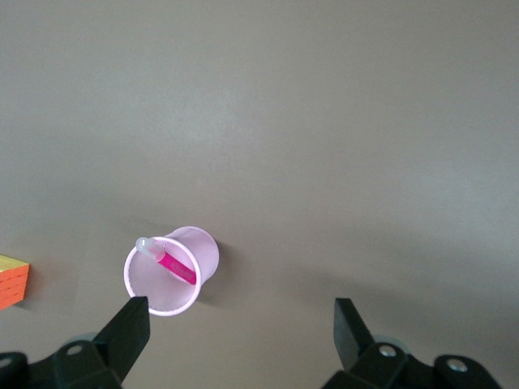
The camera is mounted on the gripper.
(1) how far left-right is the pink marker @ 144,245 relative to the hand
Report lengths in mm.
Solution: Left 113 mm.
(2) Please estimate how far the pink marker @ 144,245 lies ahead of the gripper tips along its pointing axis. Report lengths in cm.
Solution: 16.6 cm.
